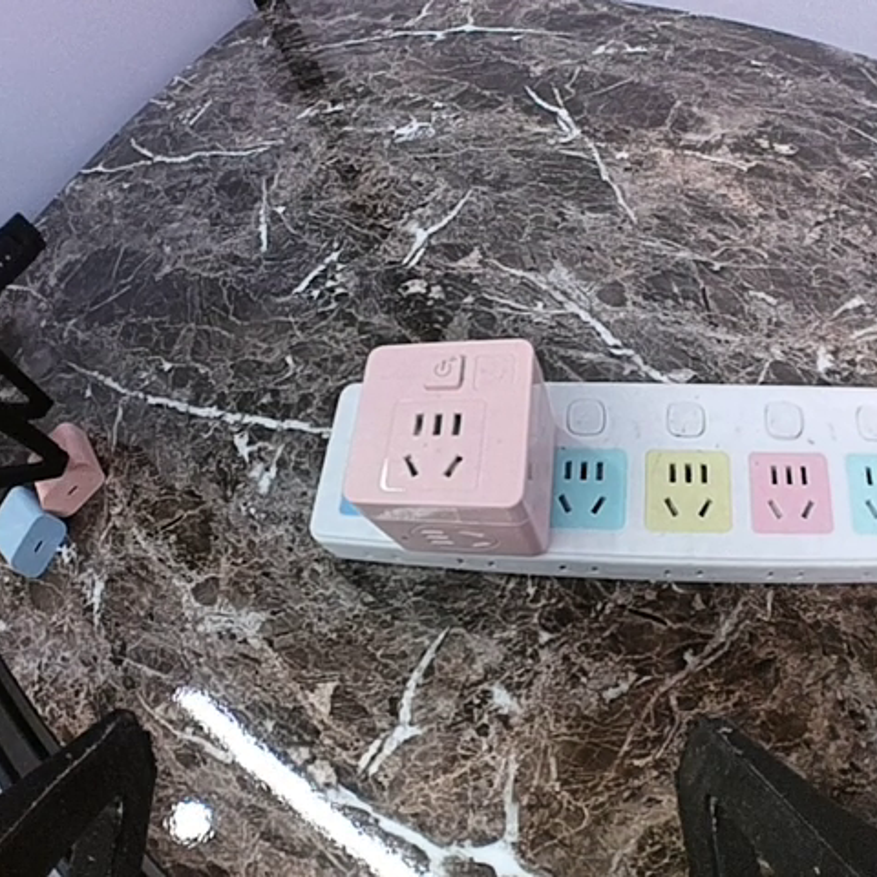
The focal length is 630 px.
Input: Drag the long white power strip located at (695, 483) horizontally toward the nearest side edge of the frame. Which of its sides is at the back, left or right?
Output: left
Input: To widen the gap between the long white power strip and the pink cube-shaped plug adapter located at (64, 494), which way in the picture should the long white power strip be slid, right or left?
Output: right
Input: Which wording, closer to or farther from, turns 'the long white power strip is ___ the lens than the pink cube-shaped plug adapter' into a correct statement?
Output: closer to
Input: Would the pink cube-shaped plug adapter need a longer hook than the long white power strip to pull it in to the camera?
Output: yes
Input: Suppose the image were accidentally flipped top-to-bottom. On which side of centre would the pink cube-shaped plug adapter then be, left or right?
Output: left
